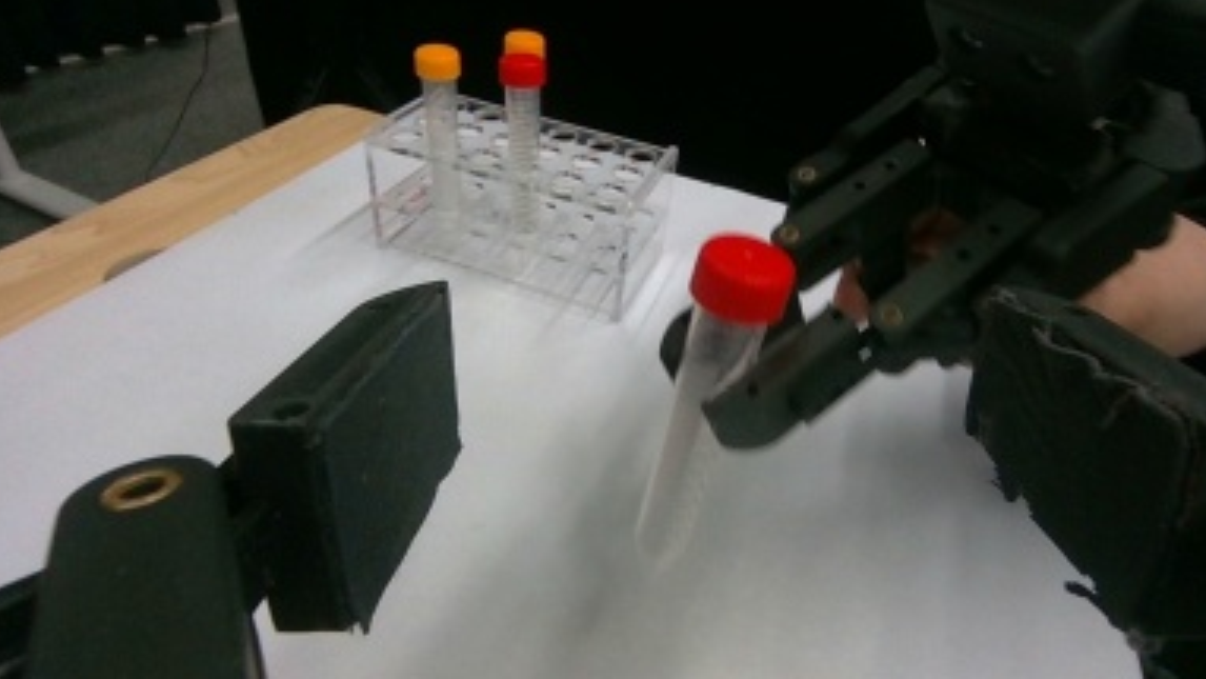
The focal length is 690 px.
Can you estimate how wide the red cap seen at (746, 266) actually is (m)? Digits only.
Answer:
0.020
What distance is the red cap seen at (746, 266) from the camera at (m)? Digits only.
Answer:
0.144
